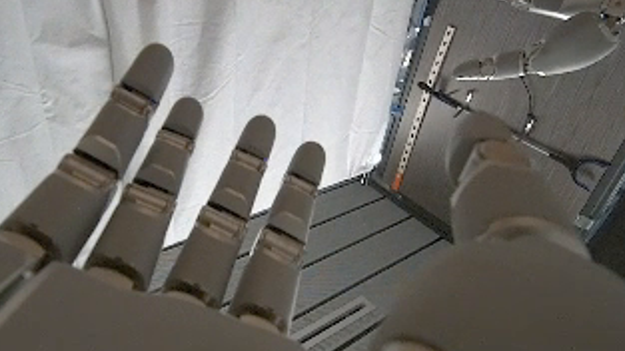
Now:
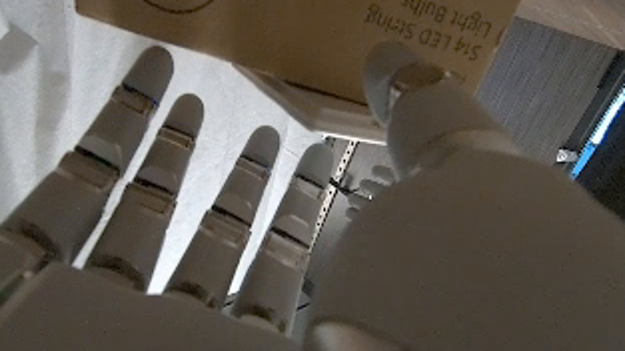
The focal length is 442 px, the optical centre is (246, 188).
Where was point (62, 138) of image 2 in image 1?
[161, 13]
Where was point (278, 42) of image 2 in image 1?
out of view
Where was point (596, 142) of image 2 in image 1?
out of view
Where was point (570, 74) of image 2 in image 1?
out of view
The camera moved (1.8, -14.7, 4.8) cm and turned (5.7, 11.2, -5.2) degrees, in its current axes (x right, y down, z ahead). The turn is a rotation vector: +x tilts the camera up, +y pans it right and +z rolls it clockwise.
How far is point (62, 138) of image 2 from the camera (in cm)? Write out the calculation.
Match in image 1: (161, 13)
Lens distortion: small, but non-square pixels can throw off triangulation
Depth ~ 68.8 cm
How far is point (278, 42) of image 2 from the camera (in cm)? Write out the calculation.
Match in image 1: out of view, so can't triangulate
Depth ~ 15.7 cm
